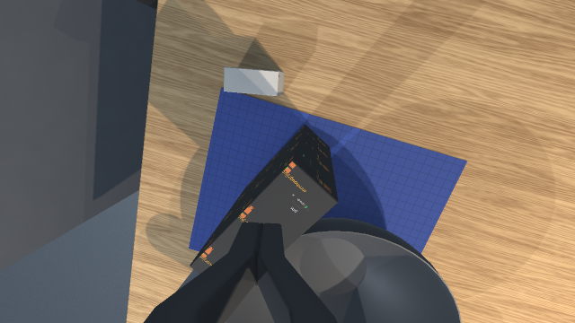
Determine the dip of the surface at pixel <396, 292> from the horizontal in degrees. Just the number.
43
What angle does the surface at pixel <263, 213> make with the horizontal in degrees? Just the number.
0
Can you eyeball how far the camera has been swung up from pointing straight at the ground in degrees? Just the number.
17
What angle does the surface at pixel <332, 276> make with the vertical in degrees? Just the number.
90
